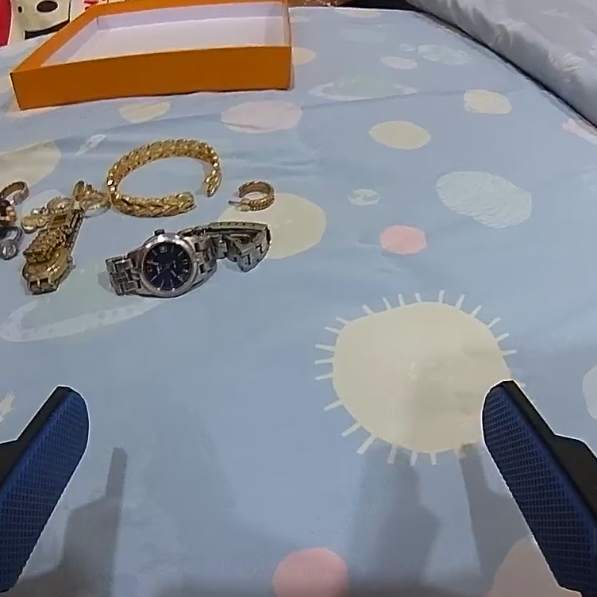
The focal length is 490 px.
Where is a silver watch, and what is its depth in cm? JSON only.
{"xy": [175, 261], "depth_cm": 18.4}
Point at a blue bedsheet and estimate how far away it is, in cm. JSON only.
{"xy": [281, 551], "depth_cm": 11.7}
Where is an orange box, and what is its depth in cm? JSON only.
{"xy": [78, 64], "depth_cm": 30.3}
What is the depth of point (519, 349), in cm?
16.2
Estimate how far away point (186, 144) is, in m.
0.26
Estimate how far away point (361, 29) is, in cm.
43.4
